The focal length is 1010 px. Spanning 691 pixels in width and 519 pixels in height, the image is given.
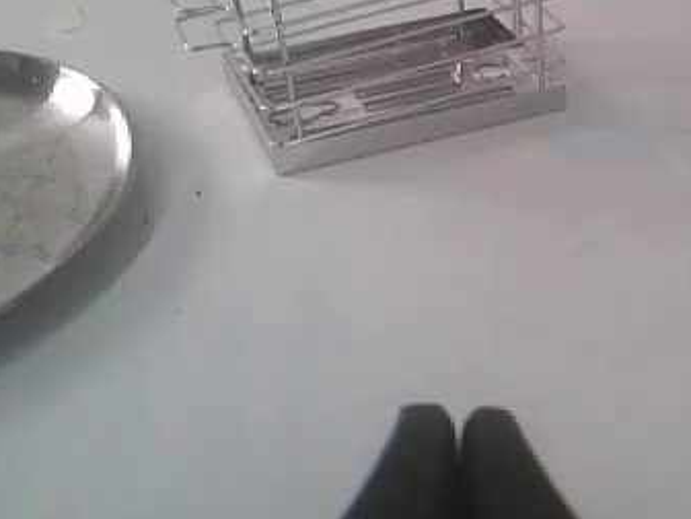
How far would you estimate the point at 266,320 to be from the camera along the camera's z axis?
1.269ft

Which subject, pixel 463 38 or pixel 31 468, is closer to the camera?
pixel 31 468

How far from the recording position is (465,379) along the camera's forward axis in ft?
1.154

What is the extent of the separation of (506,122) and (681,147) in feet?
0.282

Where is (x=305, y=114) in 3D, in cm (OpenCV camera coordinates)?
(-2.0, -7.2, 50.7)

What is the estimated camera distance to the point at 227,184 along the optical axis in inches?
18.32

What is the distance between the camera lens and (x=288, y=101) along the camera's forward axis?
51.8cm

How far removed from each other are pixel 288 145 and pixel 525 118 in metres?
0.121

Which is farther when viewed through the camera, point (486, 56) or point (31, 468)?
point (486, 56)

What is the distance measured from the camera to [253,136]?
50.1 cm

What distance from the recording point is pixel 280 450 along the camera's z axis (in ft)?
1.096

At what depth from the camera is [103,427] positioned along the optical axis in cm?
35.0

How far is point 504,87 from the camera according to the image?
503mm

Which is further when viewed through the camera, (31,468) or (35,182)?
(35,182)

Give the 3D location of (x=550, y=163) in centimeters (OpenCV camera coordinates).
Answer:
(9.5, -4.4, 46.2)

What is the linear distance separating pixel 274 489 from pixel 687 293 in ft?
0.570

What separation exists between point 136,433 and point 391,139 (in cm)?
19.8

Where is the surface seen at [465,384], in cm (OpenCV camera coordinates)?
(4.2, 4.3, 35.1)

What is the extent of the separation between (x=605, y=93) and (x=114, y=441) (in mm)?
305

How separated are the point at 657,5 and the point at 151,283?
14.36 inches

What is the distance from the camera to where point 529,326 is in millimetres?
372
